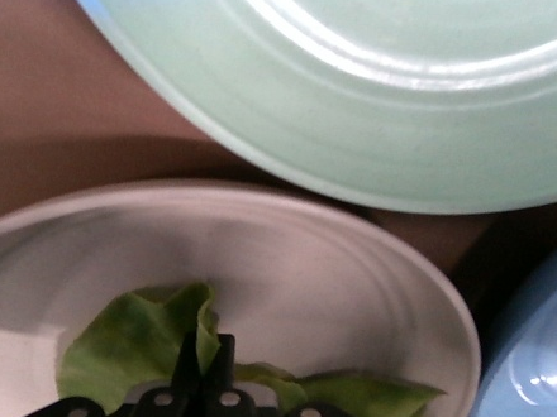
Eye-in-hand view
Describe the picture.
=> A black gripper is at a leafy green piece on a whitish plate, with a pale green plate and part of a blue dish nearby on a brown surface.
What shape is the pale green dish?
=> Round
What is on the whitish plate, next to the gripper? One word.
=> Lettuce
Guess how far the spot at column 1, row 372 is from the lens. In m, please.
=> ~0.156m.
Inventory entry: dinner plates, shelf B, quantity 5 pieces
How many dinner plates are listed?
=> The entry lists 5 pieces.
